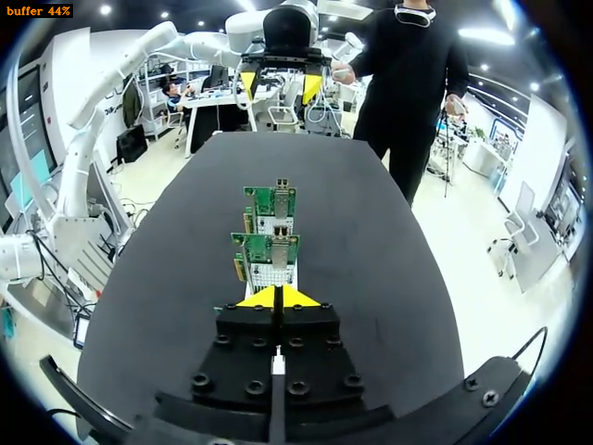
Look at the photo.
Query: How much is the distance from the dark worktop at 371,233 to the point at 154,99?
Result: 165 inches
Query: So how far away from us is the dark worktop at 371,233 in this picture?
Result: 15 inches
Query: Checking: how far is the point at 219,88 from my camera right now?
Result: 87 inches
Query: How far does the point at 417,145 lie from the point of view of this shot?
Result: 29 inches
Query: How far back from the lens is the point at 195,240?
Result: 14 inches
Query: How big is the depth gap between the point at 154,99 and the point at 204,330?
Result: 94 inches
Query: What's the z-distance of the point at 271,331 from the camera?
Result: 3 inches
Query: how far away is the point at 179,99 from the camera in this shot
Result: 87 inches
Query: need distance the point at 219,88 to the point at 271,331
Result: 117 inches
